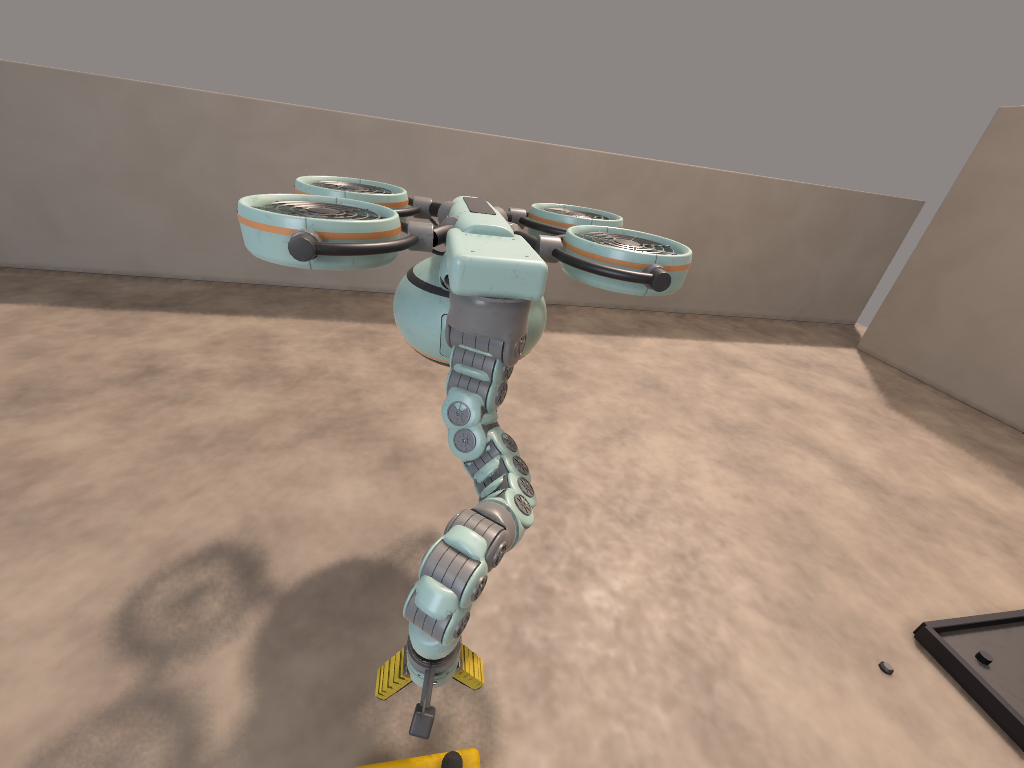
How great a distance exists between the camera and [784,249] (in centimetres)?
312.0

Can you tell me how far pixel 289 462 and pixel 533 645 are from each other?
36.30 inches

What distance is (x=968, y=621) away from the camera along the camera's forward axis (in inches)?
42.93

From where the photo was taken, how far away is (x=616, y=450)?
63.63 inches

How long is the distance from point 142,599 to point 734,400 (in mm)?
2307

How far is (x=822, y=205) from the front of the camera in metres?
2.99

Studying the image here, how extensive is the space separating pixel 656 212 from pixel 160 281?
10.254 ft

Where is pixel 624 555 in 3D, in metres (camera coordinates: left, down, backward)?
(-0.322, 0.490, -1.192)

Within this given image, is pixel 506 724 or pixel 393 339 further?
pixel 393 339

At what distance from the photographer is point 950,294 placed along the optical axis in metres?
2.52

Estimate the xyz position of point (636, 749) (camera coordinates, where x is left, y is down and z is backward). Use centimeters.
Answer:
(-23.9, 70.3, -80.2)

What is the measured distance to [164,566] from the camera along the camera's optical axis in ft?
3.25

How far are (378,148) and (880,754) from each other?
2983 millimetres

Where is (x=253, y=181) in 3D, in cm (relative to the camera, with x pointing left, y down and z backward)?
(145.0, -113.6, -233.8)

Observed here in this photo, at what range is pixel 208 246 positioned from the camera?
2464mm

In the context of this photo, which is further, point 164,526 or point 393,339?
point 393,339

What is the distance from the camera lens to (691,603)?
1087 mm

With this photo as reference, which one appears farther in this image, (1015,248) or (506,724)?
(1015,248)

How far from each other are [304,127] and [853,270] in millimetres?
4016

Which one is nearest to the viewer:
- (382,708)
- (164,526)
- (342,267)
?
(342,267)

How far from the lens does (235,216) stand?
2.41 m

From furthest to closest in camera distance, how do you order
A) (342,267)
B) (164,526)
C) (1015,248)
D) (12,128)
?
1. (1015,248)
2. (12,128)
3. (164,526)
4. (342,267)

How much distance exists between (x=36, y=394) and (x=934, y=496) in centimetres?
334.2
